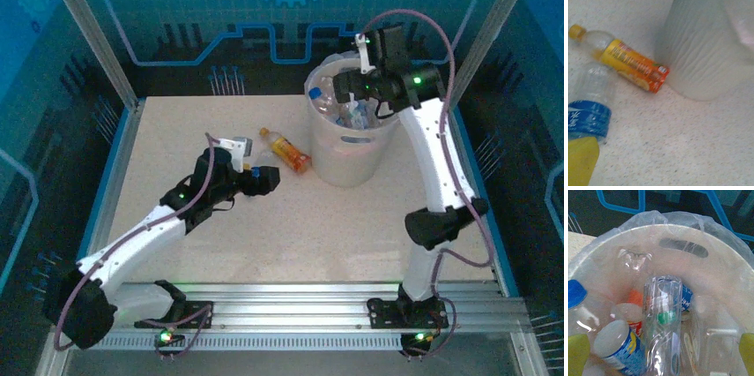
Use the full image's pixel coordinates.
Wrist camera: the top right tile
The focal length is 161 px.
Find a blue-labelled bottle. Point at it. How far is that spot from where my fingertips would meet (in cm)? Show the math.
Where the fingertips would meet: pixel (676, 145), depth: about 9.3 cm
Blue-labelled bottle: pixel (588, 111), depth: about 22.1 cm
Ahead = object depth - fingertip depth = 22.1 - 9.3 = 12.8 cm
Right of the fingertips: about -12.1 cm
Down from the fingertips: about 0.1 cm
Total distance = sqrt(ahead^2 + right^2 + down^2) = sqrt(12.8^2 + (-12.1)^2 + 0.1^2) = 17.6 cm
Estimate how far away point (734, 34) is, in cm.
21.4
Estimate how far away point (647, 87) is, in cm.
31.2
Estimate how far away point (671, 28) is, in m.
0.30
